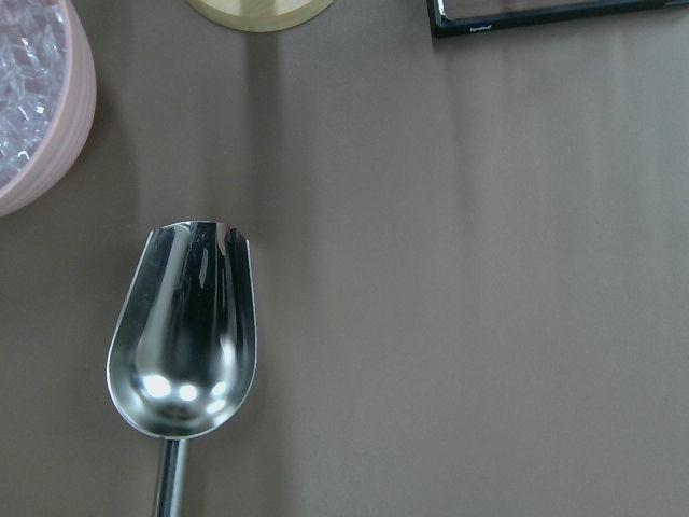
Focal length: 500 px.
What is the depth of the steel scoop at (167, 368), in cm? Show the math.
Actual size: about 9.5 cm
Endpoints: (107, 368), (255, 368)
Size in the image = 255 - 107 = 148 px
Distance = focal length * actual size / size in the image = 500 * 9.5 / 148 = 32.1 cm
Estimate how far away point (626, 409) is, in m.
0.352
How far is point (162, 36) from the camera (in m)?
0.364
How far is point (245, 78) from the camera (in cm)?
36.2
